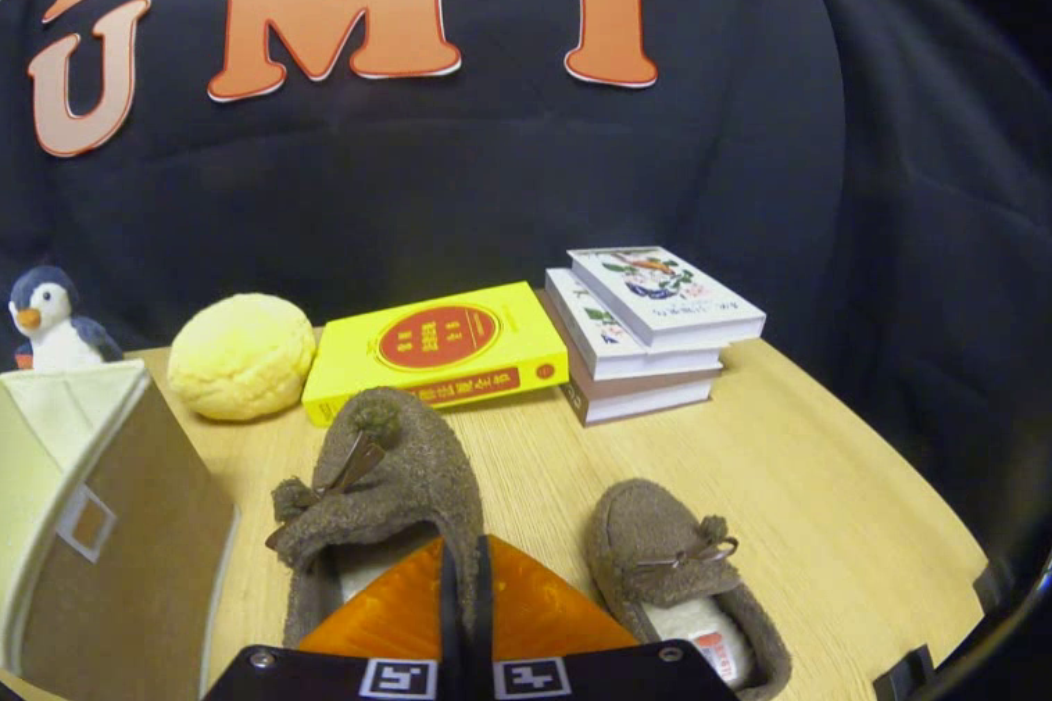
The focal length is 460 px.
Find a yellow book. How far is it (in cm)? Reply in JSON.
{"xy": [464, 346], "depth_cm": 45.0}
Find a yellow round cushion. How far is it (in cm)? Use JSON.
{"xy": [242, 346], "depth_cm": 38.6}
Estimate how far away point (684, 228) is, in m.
0.711
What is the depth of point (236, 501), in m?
0.337
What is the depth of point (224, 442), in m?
0.406
